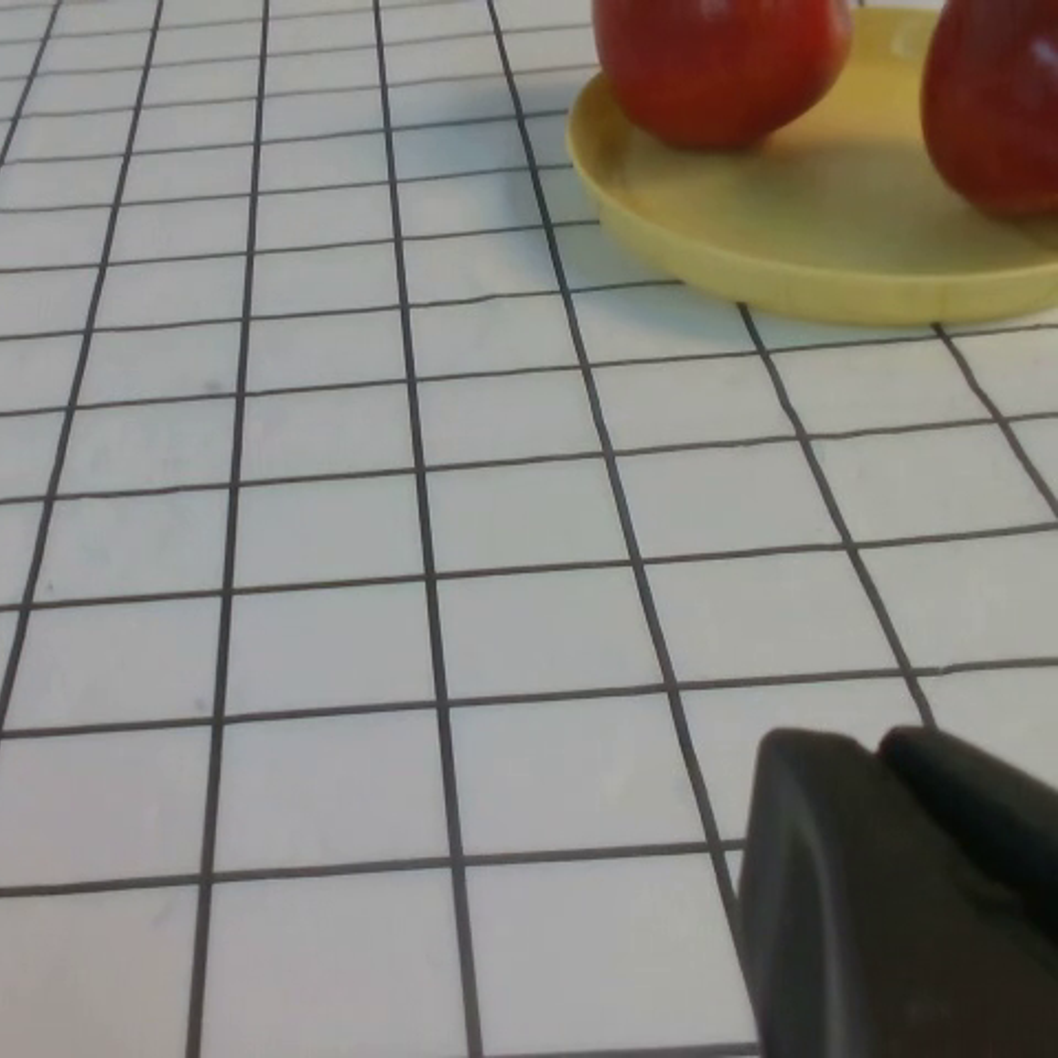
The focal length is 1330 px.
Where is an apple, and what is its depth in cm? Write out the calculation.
Location: (713, 76)
Endpoints: (607, 74), (836, 74)
Apparent span = 836 − 607 = 229 px
Actual span ≈ 6.8 cm
Distance from the camera = focal length × actual span ÷ apparent span = 1330 × 6.8 ÷ 229 = 39.5 cm
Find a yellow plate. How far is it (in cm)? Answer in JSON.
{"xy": [834, 221], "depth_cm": 40.5}
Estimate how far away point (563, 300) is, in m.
0.393
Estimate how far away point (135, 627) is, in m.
0.311
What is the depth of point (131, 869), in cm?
26.2
